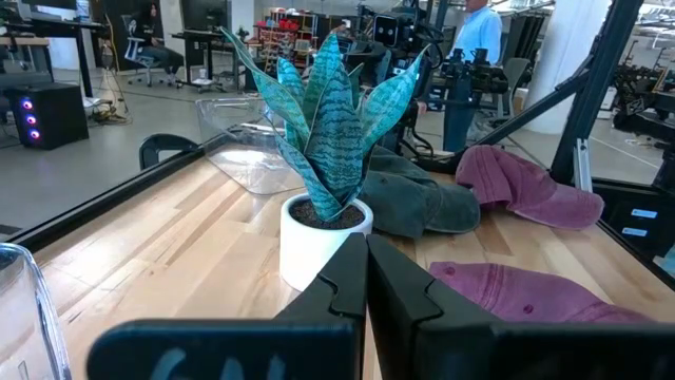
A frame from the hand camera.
Q: What does the hat at pixel x=509, y=183 measure lengthwise?
A: 0.250 m
Q: Which one is less deep in the scene, the hat at pixel x=509, y=183 or the plant?
A: The plant
Q: What's the distance from my viewpoint to the small white pot?
A: 0.340 m
